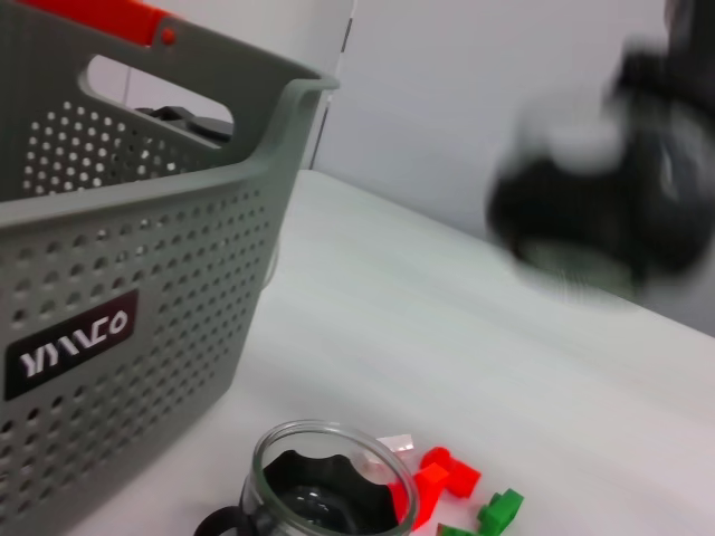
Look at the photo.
Query: Please determine whether pixel (182, 382) is closer to the camera than pixel (318, 163). Write 1 for yes and 0 for no.
Result: 1
Query: What's the depth to pixel (455, 278)? A rough figure will do.
Result: 29in
Query: Find which of pixel (139, 286) and pixel (372, 58) lies farther from the camera.
Result: pixel (372, 58)
Query: How do pixel (97, 471) and pixel (539, 381) compare, which is closer to the camera?
Result: pixel (97, 471)
Query: what is distance between pixel (372, 58) and pixel (139, 286)
A rough figure will do.
Result: 28in
Query: Please give distance of pixel (97, 471) from pixel (455, 278). A rough figure will do.
Result: 20in
Query: Measure pixel (182, 382) to pixel (318, 163), straight line. A rough figure will do.
Result: 27in
